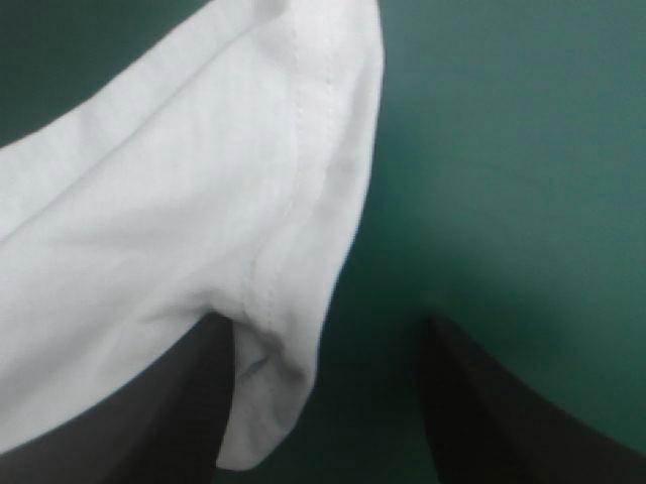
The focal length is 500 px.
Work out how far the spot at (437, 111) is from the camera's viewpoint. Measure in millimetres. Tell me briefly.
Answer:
Maybe 109 millimeters.
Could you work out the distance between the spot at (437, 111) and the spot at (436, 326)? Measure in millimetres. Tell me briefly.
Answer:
About 47 millimeters.
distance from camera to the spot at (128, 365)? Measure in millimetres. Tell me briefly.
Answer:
It's about 124 millimeters away.
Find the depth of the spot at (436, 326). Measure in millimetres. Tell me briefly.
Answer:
The camera is 111 millimeters from the spot at (436, 326).
